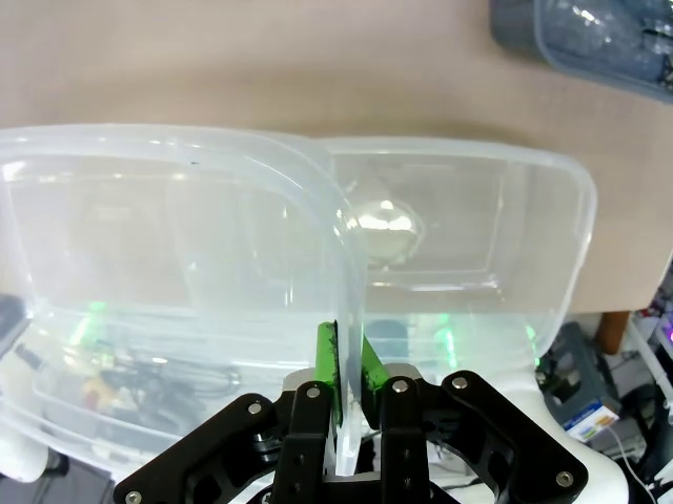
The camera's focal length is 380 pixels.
The depth of the spot at pixel (x=556, y=372) is 151.6 centimetres.
The spot at pixel (x=178, y=35) appears at a camera distance of 28.5 centimetres.
The z-distance from the camera to the spot at pixel (x=329, y=15) is 27.3 centimetres.
The distance between the camera and the spot at pixel (x=337, y=99) comes out to 31.3 centimetres.
As the crow flies, the spot at pixel (x=369, y=98) to the spot at pixel (x=264, y=97) is 9.3 centimetres.
